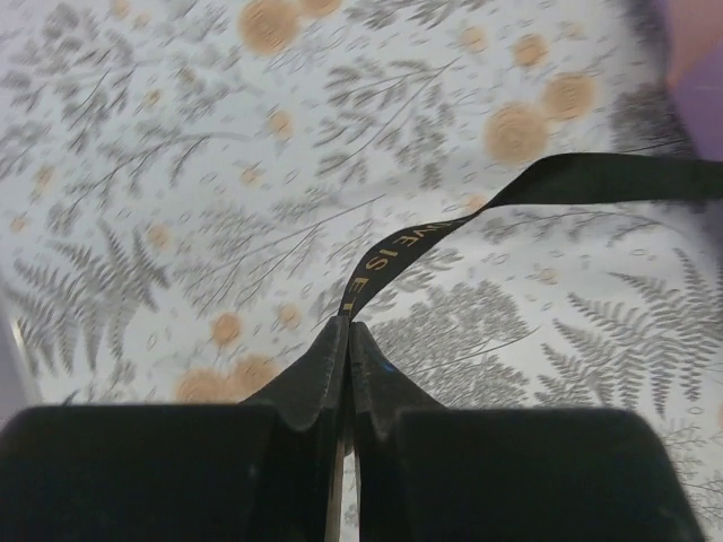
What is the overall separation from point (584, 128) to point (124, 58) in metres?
0.317

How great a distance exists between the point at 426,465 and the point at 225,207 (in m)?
0.297

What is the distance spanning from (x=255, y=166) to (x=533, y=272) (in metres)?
0.199

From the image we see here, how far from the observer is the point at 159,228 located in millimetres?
311

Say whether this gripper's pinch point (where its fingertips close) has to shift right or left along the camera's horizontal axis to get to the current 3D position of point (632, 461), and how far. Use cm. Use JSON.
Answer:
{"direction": "right", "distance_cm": 2.1}

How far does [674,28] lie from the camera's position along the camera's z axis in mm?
263

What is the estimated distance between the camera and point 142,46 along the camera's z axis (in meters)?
0.308

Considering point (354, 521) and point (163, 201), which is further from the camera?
point (163, 201)

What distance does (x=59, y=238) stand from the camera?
0.318 metres

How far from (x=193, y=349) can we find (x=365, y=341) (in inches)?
8.97

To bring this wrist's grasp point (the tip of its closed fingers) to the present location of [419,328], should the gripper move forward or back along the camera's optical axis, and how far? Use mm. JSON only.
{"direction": "forward", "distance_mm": 147}

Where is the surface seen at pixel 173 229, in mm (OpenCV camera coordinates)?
(-126, -32, 310)

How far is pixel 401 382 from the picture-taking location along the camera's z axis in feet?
0.299

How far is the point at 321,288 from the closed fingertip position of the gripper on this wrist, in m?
0.154

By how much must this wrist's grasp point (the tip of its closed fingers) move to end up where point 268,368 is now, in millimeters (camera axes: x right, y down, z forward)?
(-57, 47, 157)

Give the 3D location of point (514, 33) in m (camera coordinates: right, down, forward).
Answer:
(0.105, -0.157, 0.285)

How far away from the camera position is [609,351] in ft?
0.938

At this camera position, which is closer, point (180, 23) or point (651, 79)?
point (651, 79)

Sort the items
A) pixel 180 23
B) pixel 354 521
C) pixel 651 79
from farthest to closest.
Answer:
pixel 180 23, pixel 651 79, pixel 354 521

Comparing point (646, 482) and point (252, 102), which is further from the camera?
point (252, 102)

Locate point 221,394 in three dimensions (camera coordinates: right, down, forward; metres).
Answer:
(-0.092, 0.084, 0.311)

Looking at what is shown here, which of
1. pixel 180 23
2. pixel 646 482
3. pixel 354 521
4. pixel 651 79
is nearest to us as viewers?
pixel 646 482

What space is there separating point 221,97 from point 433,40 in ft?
0.484

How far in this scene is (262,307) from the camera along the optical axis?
0.306 metres

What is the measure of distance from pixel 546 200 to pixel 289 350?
197 mm

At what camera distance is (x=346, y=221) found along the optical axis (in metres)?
0.299

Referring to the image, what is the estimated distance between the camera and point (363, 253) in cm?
29.8
